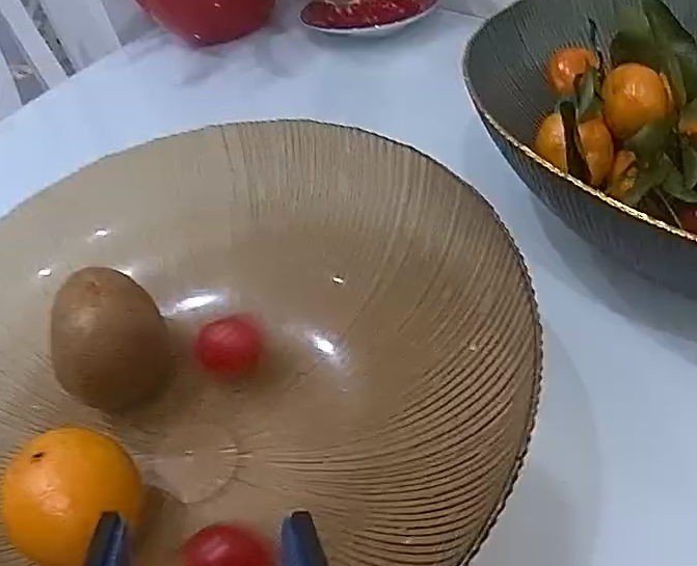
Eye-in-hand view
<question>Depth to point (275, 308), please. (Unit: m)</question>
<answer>Close to 0.291 m.</answer>
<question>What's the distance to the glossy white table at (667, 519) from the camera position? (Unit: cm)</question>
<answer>Roughly 20.3 cm from the viewpoint.</answer>
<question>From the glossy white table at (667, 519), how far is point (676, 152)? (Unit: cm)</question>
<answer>I'd say 16.7 cm.</answer>
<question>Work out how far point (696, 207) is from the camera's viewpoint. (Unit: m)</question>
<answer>0.269 m.</answer>
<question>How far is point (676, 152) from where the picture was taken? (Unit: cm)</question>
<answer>Roughly 27.7 cm.</answer>
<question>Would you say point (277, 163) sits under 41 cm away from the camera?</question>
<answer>Yes.</answer>
